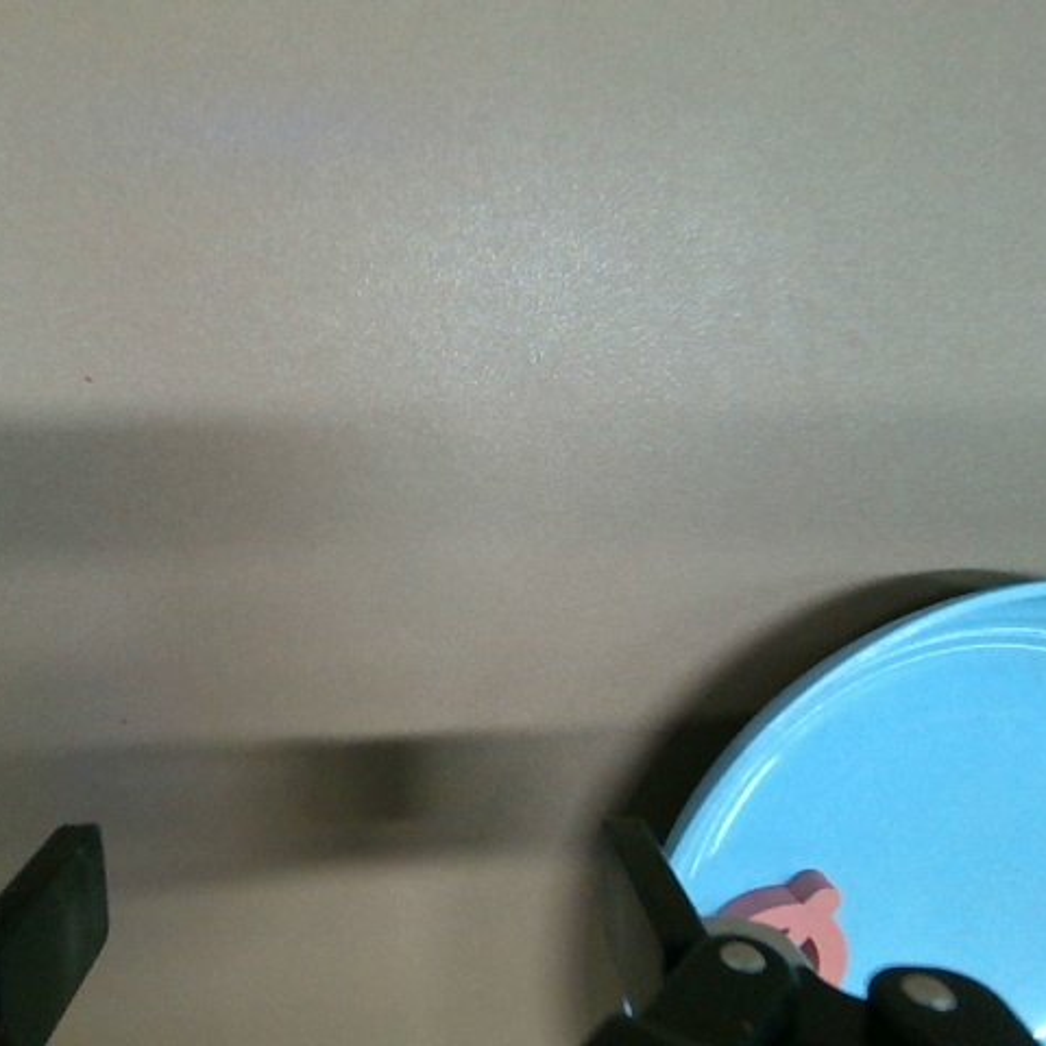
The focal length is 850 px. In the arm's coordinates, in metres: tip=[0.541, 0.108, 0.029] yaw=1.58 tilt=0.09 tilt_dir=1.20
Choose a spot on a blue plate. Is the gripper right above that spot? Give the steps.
Blue plate: pixel (925, 772)
Where the gripper would land: (350, 762)
Offset right in the image ≈ 0.143 m
Offset up in the image ≈ -0.009 m
Image right, in the arm's axes = (cos(yaw), sin(yaw)) = (cos(1.58), sin(1.58)) = (-0.009, 1.000)
Image up, in the arm's axes = (-sin(yaw), cos(yaw)) = (-1.000, -0.009)
Move = offset right × image right + offset up × image up = 0.143 × (-0.009, 1.000) + (-0.009) × (-1.000, -0.009) = (0.008, 0.143) m
Target = tip + move = (0.541, 0.108) + (0.008, 0.143) = (0.549, 0.251) m
Length of the move = √(0.008² + 0.143²) = 0.143 m
Lined up (within 0.02 m)? 0.143 ≥ 0.02, so no
